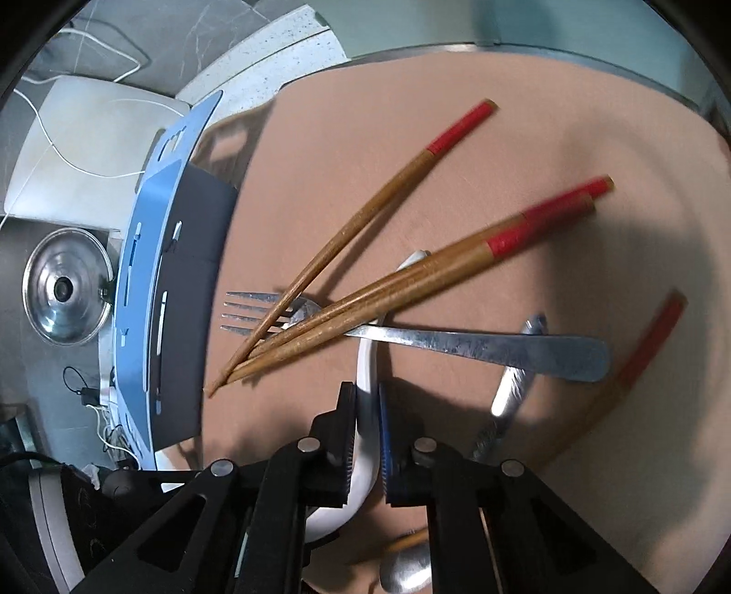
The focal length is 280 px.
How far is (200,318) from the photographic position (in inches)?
8.07

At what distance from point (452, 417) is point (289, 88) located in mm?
271

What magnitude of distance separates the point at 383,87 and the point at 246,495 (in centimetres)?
20.7

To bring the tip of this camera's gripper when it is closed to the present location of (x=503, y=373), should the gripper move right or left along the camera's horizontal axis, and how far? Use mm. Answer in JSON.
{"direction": "right", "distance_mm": 52}

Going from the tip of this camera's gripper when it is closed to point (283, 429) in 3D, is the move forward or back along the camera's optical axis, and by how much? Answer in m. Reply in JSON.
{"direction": "forward", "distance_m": 0.028}

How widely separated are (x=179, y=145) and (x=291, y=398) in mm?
223

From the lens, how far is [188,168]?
0.154 metres

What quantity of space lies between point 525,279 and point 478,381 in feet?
0.147

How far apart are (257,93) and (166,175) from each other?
15.8 centimetres

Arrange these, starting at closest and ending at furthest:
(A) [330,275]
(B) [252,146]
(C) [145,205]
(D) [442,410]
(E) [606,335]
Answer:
(E) [606,335] < (D) [442,410] < (A) [330,275] < (B) [252,146] < (C) [145,205]

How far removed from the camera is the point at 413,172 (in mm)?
117

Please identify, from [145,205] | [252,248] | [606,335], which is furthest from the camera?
[145,205]

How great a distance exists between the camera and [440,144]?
4.32 inches

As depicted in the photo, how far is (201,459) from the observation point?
0.738 ft

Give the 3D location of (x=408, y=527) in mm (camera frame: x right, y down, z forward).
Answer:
(21, 108, 115)

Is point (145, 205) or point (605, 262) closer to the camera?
point (605, 262)

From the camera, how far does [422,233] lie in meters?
0.118

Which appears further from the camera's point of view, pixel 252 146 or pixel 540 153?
pixel 252 146

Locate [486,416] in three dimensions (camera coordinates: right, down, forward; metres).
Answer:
(0.048, 0.040, 0.102)

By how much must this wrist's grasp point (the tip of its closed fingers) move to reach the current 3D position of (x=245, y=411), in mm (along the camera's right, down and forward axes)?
(-87, 30, 49)

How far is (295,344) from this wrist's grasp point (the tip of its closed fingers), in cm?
4.4

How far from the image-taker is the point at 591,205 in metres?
0.080

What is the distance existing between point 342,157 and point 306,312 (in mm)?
91

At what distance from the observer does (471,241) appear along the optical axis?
0.102 m

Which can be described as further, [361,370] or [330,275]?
[330,275]

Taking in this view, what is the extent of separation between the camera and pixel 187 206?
0.165m

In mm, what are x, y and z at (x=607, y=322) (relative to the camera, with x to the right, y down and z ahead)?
(92, 2, 78)
